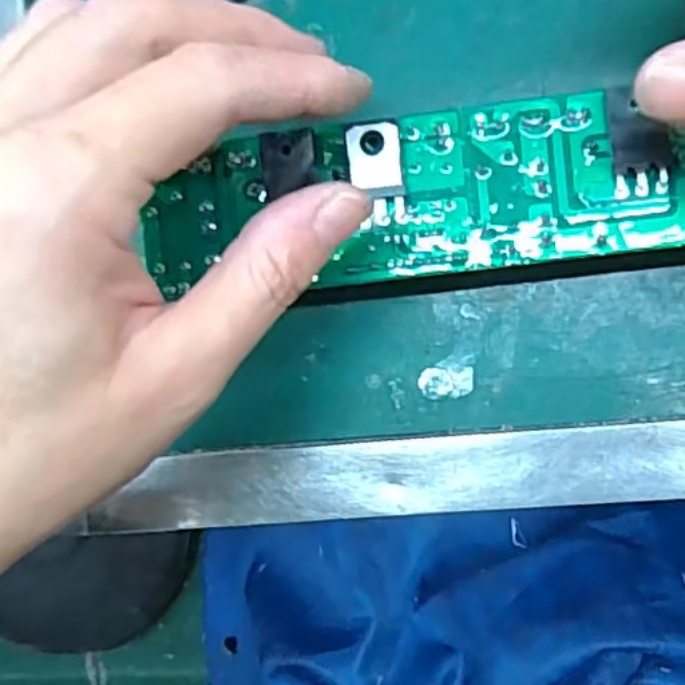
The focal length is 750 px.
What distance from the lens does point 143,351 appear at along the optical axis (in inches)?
6.44

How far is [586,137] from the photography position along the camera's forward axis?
0.659ft

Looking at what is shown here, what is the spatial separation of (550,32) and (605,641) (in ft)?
0.740

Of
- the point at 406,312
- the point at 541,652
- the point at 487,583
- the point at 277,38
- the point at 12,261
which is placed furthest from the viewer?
the point at 487,583

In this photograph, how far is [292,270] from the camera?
0.176m

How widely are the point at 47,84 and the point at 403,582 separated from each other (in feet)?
0.845

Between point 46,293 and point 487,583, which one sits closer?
point 46,293

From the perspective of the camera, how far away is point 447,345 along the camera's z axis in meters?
0.238

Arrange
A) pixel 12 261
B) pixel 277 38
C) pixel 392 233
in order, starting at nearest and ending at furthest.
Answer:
1. pixel 12 261
2. pixel 277 38
3. pixel 392 233

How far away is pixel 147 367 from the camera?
164 millimetres

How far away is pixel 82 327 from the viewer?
0.155m

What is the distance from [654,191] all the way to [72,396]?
151 millimetres

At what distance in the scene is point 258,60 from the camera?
165mm

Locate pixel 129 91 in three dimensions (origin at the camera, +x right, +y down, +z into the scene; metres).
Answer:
(-0.039, -0.046, 0.155)

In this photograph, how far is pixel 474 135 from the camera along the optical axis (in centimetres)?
20.9

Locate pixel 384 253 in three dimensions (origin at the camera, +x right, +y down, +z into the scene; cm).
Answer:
(1.3, -2.4, 21.5)

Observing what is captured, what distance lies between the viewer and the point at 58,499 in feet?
0.530

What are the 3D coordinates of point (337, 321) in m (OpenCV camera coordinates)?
(0.000, -0.006, 0.247)

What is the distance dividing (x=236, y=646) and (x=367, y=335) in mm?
241

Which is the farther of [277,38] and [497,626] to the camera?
[497,626]

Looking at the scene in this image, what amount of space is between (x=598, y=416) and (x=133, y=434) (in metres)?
0.136

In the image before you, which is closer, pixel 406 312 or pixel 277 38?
pixel 277 38

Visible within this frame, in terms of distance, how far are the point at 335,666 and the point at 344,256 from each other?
0.644 feet
